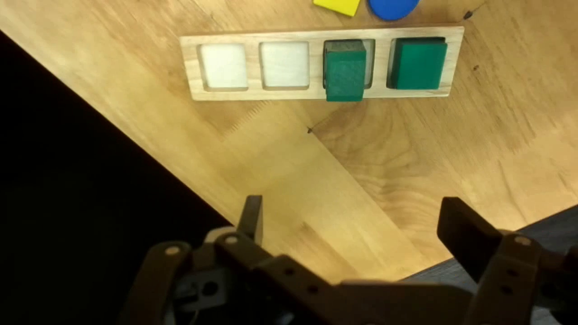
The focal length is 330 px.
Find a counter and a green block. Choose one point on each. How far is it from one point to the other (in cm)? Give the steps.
Counter: at (289, 166), depth ≈ 33.4 cm
Green block: at (346, 74), depth ≈ 23.1 cm
Difference across the image ≈ 7.7 cm
Depth difference = 33.4 − 23.1 = 10.3 cm
Total distance = √(difference across the image² + depth difference²) = √(7.7² + 10.3²) = 12.9 cm
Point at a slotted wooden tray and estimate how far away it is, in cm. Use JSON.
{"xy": [254, 68], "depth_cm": 27.0}
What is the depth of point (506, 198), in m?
0.33
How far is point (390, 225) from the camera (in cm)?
36.5
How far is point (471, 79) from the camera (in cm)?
27.2
